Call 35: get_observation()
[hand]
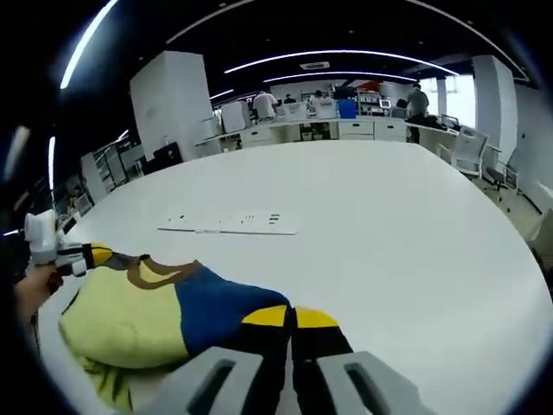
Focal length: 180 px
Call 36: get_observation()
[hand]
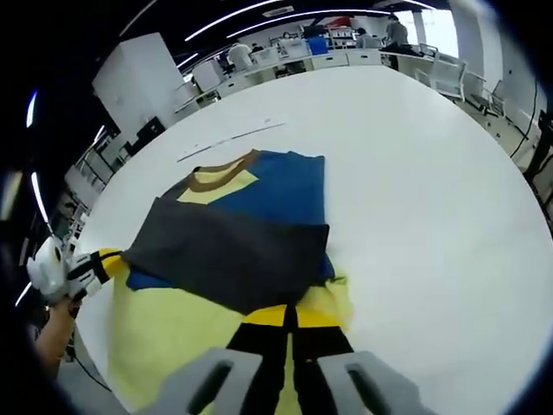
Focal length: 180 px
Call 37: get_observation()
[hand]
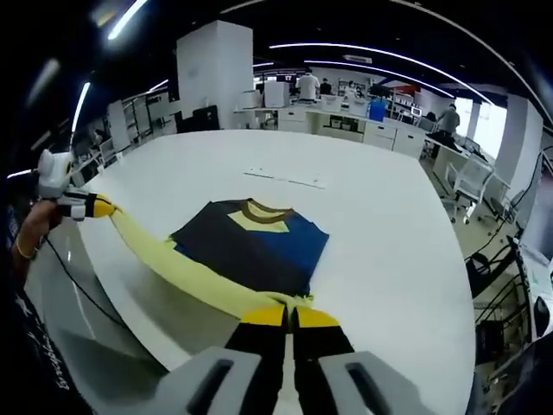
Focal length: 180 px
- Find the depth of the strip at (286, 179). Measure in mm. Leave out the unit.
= 573
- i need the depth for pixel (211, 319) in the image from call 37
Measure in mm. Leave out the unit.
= 244
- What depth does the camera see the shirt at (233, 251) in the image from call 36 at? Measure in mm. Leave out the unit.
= 159
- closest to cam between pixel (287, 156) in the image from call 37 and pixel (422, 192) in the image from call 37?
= pixel (422, 192) in the image from call 37
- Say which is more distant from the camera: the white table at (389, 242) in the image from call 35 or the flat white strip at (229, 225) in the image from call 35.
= flat white strip
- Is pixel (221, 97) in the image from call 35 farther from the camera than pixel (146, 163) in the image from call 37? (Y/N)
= Y
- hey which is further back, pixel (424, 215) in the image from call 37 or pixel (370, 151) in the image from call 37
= pixel (370, 151) in the image from call 37
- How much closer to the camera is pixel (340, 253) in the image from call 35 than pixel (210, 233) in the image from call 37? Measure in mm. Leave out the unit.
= 190
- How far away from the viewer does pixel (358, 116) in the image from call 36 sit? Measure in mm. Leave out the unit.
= 260
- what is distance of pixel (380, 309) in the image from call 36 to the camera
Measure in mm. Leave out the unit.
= 107
